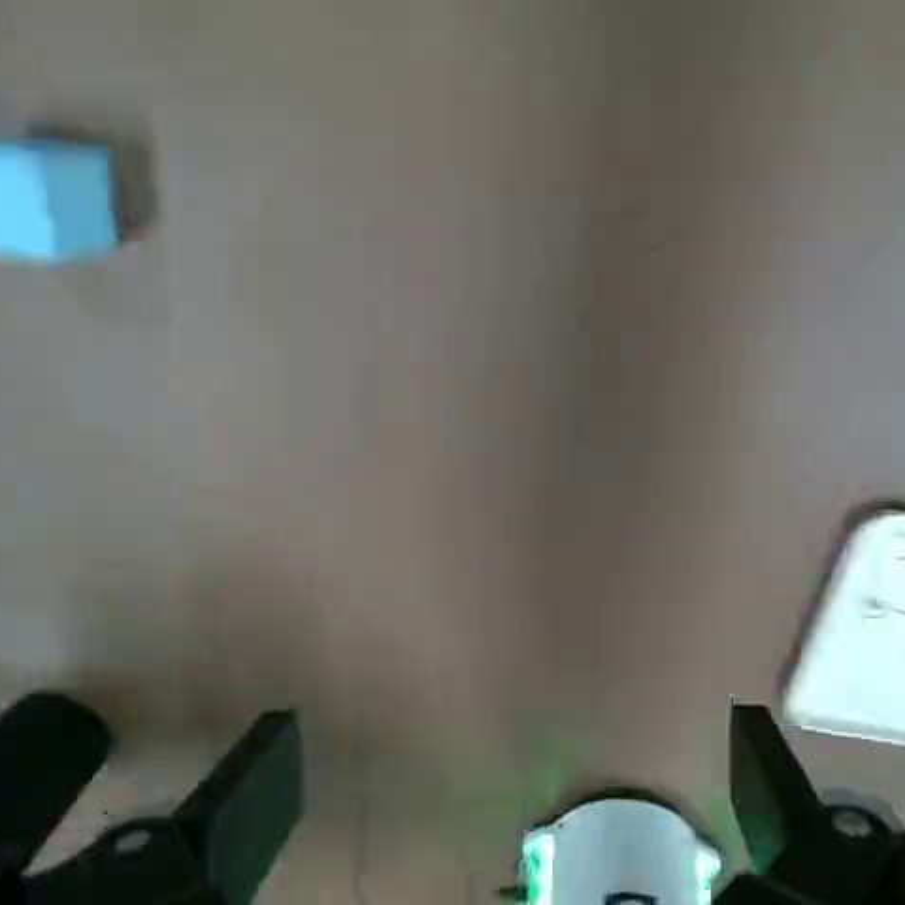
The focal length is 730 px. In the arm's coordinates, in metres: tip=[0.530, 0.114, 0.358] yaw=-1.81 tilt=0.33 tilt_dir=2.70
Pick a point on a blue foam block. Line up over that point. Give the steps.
Blue foam block: pixel (38, 198)
Spot straight below the gripper: (587, 306)
Gap right in the picture ≈ -0.305 m
Gap up in the picture ≈ 0.074 m
Picture right, in the arm's axes = (cos(yaw), sin(yaw)) = (cos(-1.81), sin(-1.81)) = (-0.237, -0.972)
Picture up, in the arm's axes = (-sin(yaw), cos(yaw)) = (0.972, -0.237)
Move = gap right × picture right + gap up × picture up = -0.305 × (-0.237, -0.972) + 0.074 × (0.972, -0.237) = (0.144, 0.279) m
Target = tip + move = (0.530, 0.114) + (0.144, 0.279) = (0.674, 0.393) m
Length of the move = √(0.144² + 0.279²) = 0.314 m
Lined up before the move (within 0.02 m)? 0.314 ≥ 0.02, so no
